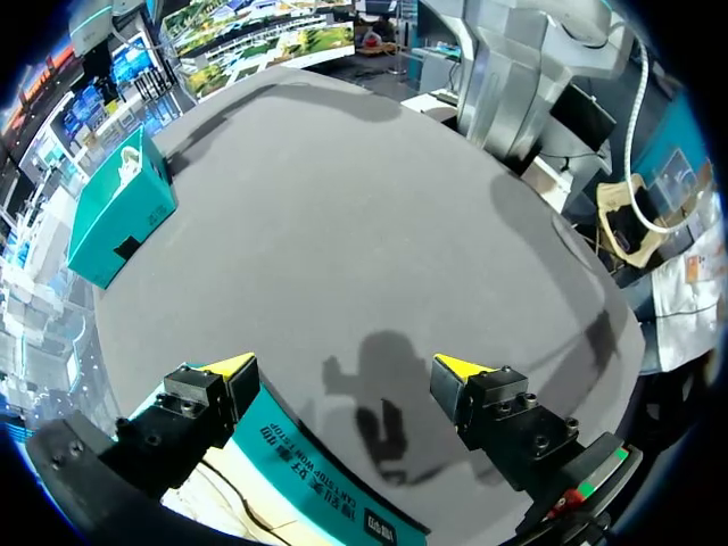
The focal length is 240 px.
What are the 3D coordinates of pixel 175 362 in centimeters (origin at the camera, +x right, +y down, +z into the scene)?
(-29.6, 14.7, 29.1)

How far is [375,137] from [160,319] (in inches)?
21.98

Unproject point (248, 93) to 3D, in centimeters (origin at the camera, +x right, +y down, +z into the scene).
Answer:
(-38.7, -64.0, 62.1)

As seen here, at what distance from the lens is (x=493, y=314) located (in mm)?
306

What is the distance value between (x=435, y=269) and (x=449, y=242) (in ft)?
0.17

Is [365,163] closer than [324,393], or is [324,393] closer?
[324,393]

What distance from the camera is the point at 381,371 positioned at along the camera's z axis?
28.7 cm

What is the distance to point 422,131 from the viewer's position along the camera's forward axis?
1.524ft

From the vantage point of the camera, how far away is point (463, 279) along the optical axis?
32.8 cm

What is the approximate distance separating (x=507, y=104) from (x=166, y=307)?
1.00 meters

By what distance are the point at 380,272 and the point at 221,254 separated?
266mm

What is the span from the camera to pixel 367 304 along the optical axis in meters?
0.32

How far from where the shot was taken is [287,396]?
10.89 inches

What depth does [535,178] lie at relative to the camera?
69.5cm

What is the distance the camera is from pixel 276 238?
36.8 cm

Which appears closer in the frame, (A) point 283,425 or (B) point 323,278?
(A) point 283,425

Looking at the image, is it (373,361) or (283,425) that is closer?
(283,425)

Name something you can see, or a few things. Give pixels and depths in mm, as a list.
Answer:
- box wall (308, 466): 206 mm
